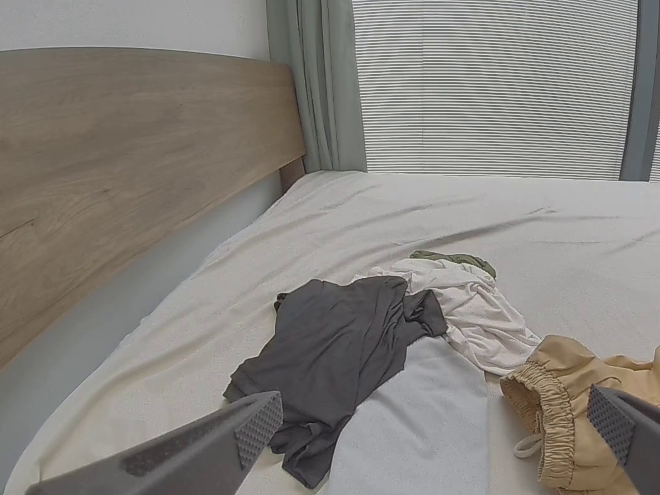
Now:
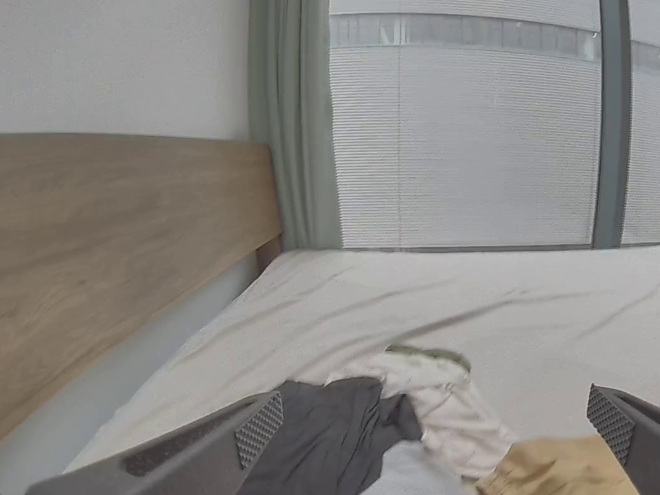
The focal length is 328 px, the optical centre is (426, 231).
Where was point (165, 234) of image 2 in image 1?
[188, 148]
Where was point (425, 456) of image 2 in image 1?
[449, 350]
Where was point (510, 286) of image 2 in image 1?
[536, 206]
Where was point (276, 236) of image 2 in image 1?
[299, 156]
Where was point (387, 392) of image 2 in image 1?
[412, 290]
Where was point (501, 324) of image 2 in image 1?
[526, 239]
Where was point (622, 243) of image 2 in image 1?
[651, 178]
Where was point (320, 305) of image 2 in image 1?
[344, 218]
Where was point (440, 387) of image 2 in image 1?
[466, 286]
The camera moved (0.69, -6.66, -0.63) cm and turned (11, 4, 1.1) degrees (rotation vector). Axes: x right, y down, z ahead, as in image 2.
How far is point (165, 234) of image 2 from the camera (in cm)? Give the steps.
Match in image 1: (188, 148)
Lens distortion: too large to triangulate
Depth ≈ 63.8 cm
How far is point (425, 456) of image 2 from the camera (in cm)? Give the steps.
Match in image 1: (449, 350)
Lens distortion: too large to triangulate
Depth ≈ 40.0 cm
